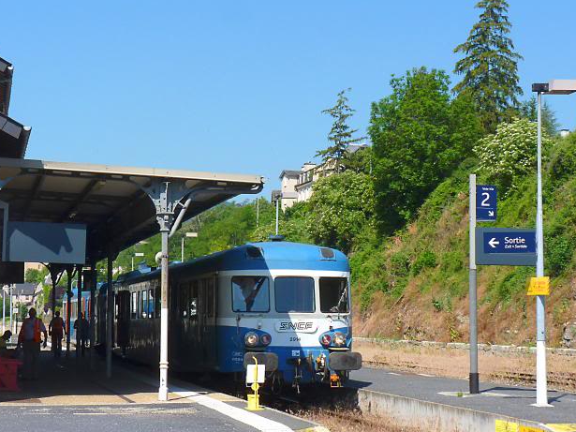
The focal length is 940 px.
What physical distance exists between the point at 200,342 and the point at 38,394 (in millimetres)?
3518

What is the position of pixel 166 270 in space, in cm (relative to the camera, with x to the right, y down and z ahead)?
(-223, 99, 1710)

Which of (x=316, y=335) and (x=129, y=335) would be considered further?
(x=129, y=335)

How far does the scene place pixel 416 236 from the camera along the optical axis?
5013cm

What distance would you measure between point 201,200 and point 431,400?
6.59 metres

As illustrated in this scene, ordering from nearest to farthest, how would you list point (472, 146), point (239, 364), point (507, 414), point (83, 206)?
point (507, 414)
point (239, 364)
point (83, 206)
point (472, 146)

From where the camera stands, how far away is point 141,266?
1140 inches

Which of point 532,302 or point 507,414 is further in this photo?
point 532,302

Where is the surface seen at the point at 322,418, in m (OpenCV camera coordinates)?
(0.61, 3.59, 16.61)

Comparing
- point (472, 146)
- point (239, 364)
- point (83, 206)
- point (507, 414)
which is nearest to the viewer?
point (507, 414)

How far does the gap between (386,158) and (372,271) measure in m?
7.44

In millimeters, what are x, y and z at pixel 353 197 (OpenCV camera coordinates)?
(4234, -1210, 60561)

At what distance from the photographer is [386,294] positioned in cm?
4759

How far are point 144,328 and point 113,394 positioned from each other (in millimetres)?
7975

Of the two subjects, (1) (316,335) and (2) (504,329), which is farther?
(2) (504,329)

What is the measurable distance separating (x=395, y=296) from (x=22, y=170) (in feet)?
105

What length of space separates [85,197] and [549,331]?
17.3 m

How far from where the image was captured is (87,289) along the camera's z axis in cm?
3589

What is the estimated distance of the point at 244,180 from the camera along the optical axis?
57.4 ft

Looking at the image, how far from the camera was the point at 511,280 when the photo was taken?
3569cm

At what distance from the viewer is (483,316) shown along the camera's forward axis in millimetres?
35917

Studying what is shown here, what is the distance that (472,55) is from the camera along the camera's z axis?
218 feet

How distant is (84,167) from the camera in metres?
16.5
